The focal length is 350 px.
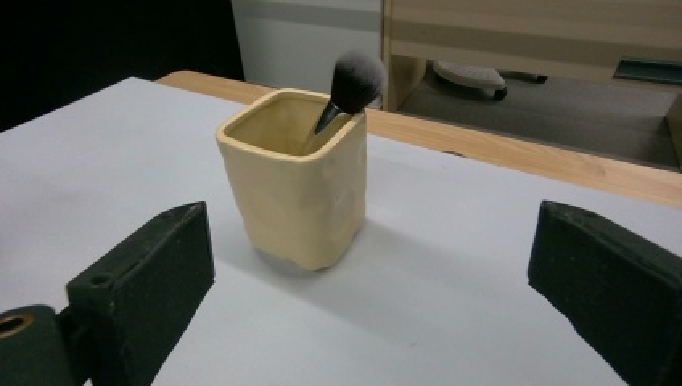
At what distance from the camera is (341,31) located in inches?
57.73

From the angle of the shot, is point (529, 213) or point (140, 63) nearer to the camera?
point (529, 213)

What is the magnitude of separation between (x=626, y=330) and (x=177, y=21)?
5.333ft

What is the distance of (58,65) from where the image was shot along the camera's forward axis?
1062 millimetres

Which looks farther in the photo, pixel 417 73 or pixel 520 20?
pixel 417 73

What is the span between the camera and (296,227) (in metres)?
0.23

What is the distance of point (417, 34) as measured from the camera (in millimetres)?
1376

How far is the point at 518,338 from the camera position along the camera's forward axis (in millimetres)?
223

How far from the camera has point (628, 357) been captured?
6.6cm

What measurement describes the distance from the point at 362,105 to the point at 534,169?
0.26 metres

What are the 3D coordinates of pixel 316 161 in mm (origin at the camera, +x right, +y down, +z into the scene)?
(-14, -18, 199)

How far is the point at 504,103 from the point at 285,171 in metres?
1.80

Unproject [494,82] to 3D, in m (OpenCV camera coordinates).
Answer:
(0.761, -0.542, 1.717)

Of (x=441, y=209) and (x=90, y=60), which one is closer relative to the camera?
(x=441, y=209)

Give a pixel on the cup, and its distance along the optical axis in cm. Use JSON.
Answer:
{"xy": [293, 190], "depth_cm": 20.9}

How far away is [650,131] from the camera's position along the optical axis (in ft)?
4.89

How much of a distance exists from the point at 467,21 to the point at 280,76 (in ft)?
3.00

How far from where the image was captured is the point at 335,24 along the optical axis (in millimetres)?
1466
